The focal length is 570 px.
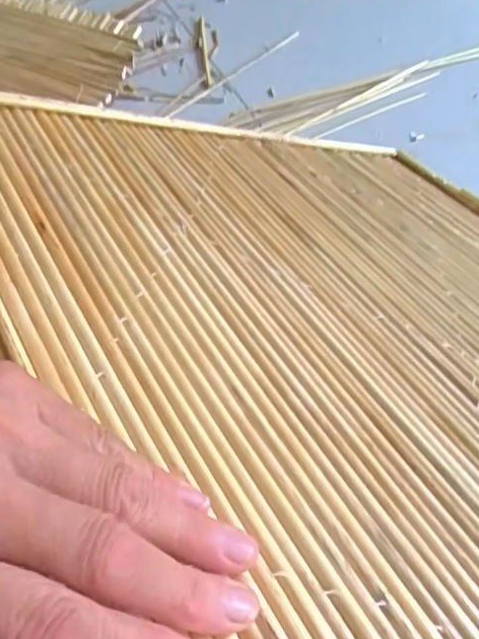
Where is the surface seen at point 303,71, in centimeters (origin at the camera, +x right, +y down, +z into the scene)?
(10.7, -41.1, 98.4)

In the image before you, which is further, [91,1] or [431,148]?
[91,1]

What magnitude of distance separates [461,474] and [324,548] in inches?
3.37

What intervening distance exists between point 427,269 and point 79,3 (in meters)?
0.89

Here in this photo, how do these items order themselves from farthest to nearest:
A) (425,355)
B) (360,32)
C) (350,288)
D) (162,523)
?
1. (360,32)
2. (350,288)
3. (425,355)
4. (162,523)

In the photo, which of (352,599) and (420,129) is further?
(420,129)

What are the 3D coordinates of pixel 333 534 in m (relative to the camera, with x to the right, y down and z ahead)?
(0.036, 0.083, 0.212)

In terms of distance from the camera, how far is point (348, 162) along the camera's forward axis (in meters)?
0.52

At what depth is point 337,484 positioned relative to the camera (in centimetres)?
23.2

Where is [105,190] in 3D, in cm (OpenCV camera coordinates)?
(-7.6, -7.2, 33.2)

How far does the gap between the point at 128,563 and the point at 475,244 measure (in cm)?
39.5

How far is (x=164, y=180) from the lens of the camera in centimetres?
37.6

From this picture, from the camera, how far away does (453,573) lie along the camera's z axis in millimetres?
213

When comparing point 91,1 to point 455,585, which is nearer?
point 455,585

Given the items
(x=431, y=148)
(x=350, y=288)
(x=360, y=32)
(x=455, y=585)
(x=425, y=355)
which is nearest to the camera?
(x=455, y=585)

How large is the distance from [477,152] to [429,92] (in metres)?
0.13

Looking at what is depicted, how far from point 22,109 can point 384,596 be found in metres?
0.34

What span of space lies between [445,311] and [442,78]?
719 millimetres

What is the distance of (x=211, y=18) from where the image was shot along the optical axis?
1007 mm

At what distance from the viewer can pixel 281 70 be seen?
969mm

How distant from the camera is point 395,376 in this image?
0.970ft

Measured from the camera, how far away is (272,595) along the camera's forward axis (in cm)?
18.6

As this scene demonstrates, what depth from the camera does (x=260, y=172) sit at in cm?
43.9
